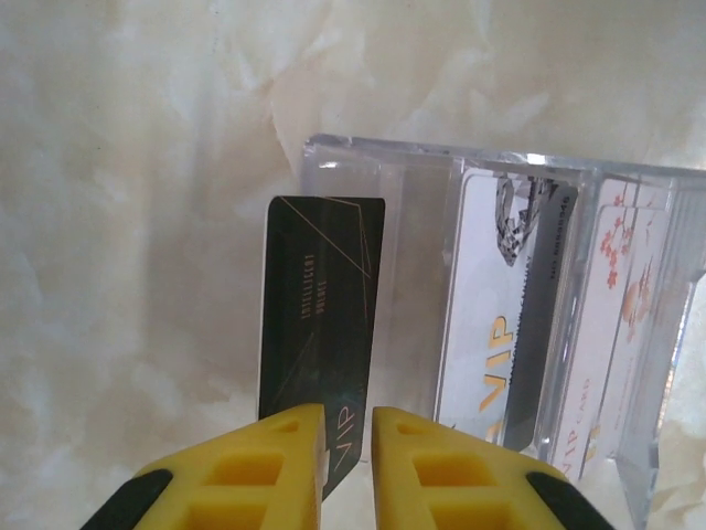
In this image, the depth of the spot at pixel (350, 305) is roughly 11.5 centimetres.
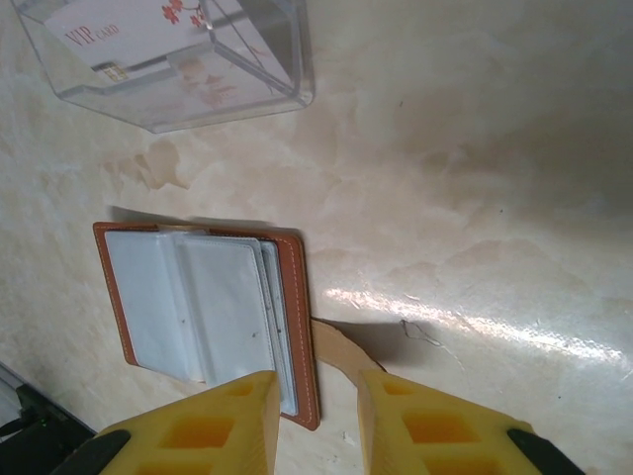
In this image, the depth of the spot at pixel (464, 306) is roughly 14.2 centimetres.
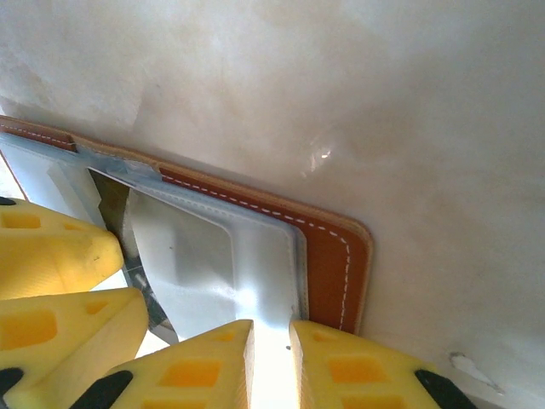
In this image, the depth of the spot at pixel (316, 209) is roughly 7.0 centimetres.
